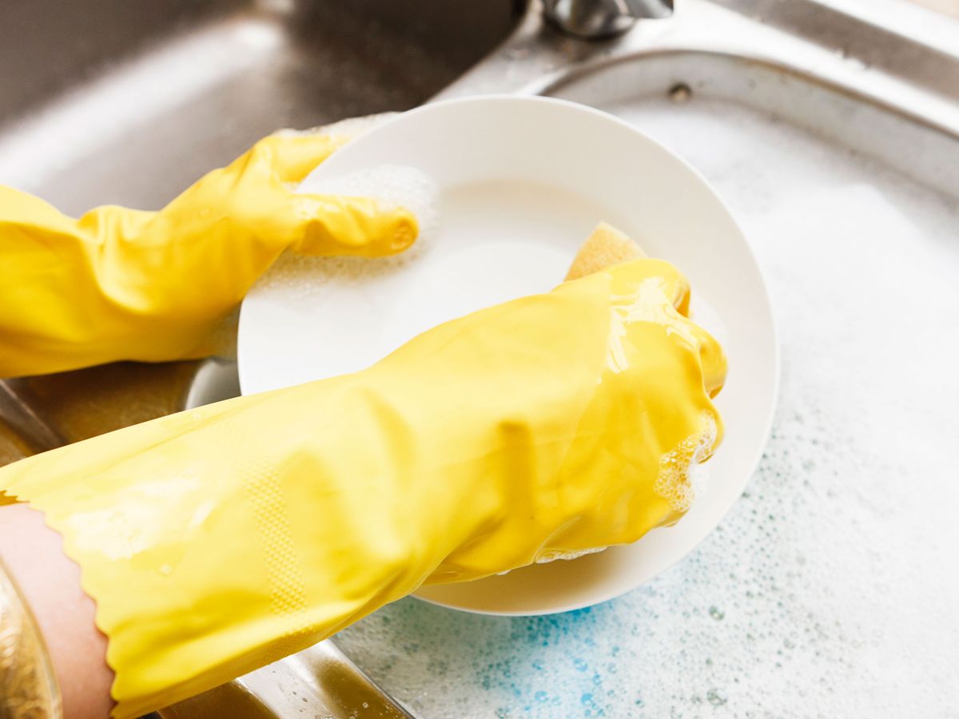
Depth reading at the yellow sponge, in metres?
Answer:
About 0.412 m.
Which has the lower depth value, the surface at x=653, y=98 or the white ceramic bowl?
Answer:
The white ceramic bowl.
Depth to the surface at x=463, y=359, please. (Unit: metres)
Answer:
About 0.352 m.
In three-dimensional space, how far apart are the surface at x=463, y=359 and the yellow sponge at x=603, y=251, in metres?
Answer:
About 0.093 m.
What's the distance from my viewpoint to the surface at x=563, y=168, in metres?
Answer:
About 0.447 m.
I need to know if the surface at x=927, y=272 is closer than 1.2 m to the camera. Return a boolean.
Answer:
True
